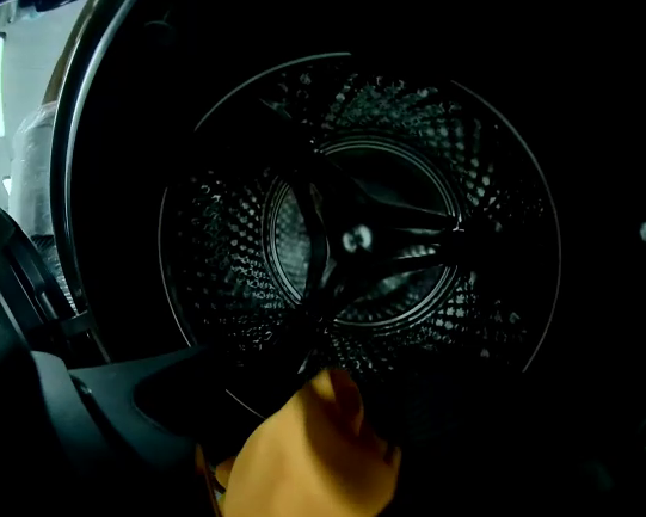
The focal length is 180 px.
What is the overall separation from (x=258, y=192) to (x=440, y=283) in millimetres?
494

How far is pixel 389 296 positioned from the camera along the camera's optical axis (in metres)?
0.451

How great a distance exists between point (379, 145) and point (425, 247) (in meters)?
0.258

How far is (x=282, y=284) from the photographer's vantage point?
20.49 inches

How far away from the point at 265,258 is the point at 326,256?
0.593 ft

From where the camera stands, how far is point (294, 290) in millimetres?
518

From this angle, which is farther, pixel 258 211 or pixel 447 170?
pixel 258 211

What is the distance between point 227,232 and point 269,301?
215 mm

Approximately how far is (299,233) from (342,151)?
23.4cm

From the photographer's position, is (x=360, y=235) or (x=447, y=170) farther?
(x=360, y=235)

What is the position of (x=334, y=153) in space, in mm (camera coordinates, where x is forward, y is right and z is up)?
(400, 31, 253)

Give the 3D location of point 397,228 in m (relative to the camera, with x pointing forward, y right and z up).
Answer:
(0.412, 0.176, 0.070)

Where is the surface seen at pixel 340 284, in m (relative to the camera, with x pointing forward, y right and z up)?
(0.468, 0.047, -0.068)

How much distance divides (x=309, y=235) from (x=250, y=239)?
0.157m

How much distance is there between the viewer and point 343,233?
46.5 centimetres

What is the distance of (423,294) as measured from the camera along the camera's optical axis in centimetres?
41.8

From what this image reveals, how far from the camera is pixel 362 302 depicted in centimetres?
47.8

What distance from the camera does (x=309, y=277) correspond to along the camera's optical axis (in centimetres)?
48.2

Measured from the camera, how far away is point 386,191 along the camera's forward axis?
1.295ft

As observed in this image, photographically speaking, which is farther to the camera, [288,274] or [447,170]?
[288,274]

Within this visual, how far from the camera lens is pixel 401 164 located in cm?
36.5
